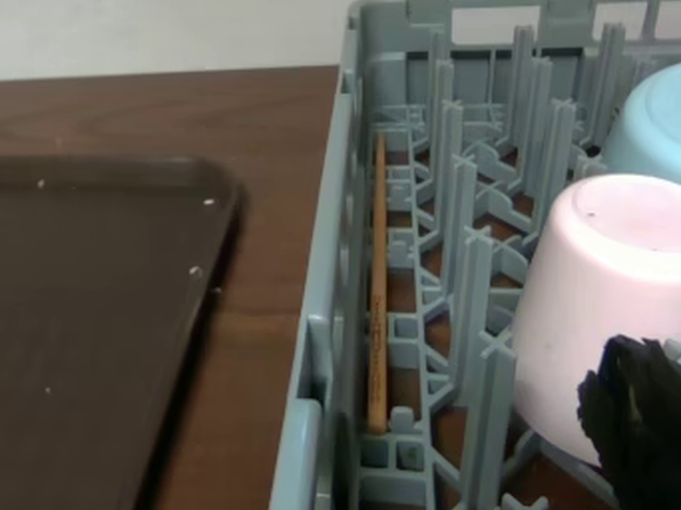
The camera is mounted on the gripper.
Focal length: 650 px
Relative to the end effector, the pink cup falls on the right.
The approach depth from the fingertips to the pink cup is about 9.4 cm.
